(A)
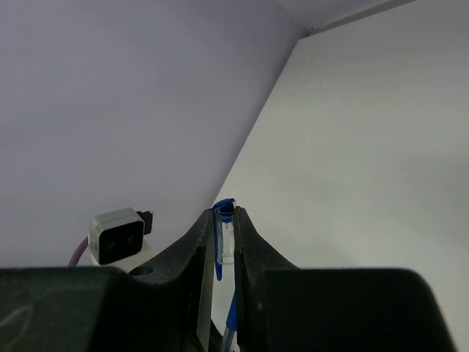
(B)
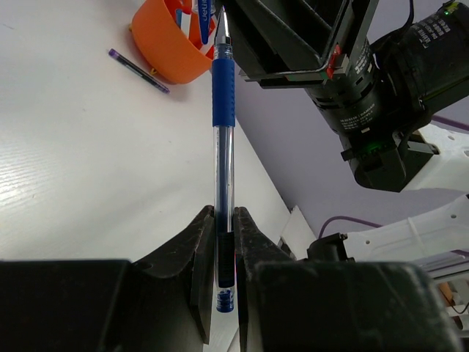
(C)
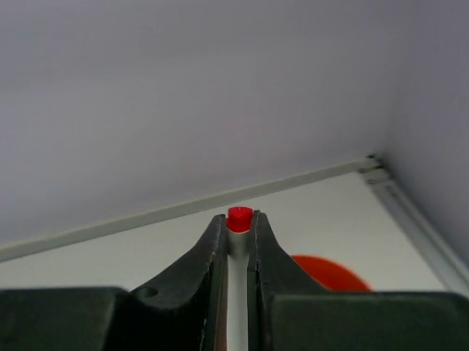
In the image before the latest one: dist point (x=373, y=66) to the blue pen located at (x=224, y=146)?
Somewhere around 15.8 centimetres.
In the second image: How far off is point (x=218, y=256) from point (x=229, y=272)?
~0.9 centimetres
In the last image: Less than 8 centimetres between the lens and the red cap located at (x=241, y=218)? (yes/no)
no
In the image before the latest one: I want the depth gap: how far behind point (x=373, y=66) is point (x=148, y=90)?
It's 24.7 centimetres deeper.
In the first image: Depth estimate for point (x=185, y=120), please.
The depth is 68.9 centimetres.
